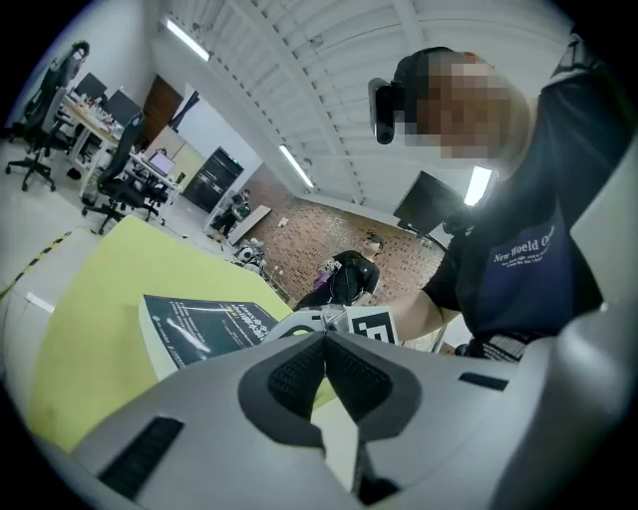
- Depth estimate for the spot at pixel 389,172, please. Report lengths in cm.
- Roughly 226 centimetres.
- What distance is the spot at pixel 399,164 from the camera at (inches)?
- It's roughly 78 inches from the lens.
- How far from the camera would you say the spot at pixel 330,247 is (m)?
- 3.27 metres from the camera.
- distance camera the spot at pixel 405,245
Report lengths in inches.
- Approximately 100 inches.
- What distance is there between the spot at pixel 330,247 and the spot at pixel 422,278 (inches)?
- It's about 74 inches.
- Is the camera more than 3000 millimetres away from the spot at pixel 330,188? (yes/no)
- yes
